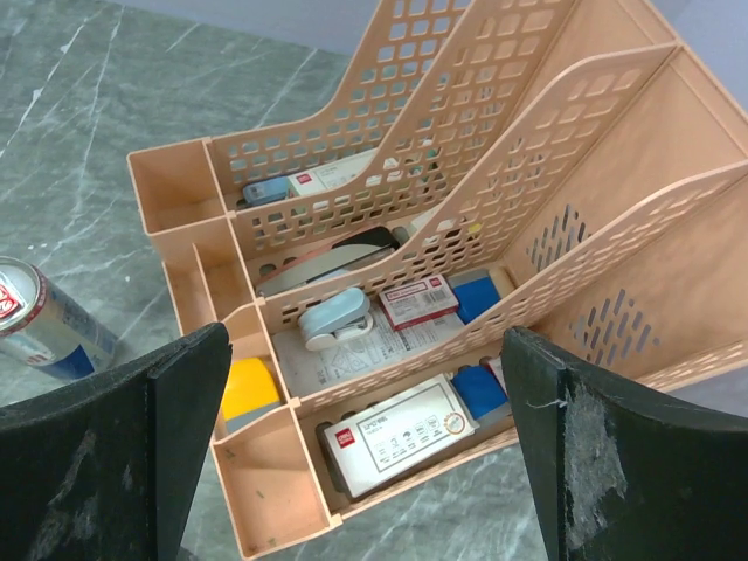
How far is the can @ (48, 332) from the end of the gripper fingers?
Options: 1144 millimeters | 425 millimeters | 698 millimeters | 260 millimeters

260 millimeters

